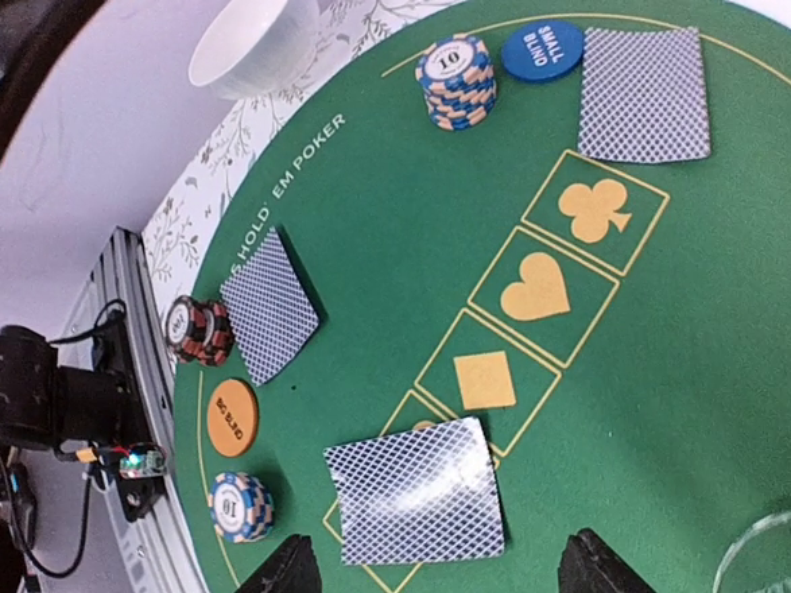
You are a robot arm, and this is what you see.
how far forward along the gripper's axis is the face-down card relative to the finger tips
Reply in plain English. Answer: About 8.6 centimeters along the axis.
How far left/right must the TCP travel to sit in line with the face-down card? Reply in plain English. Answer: I'd say 0.9 centimeters left.
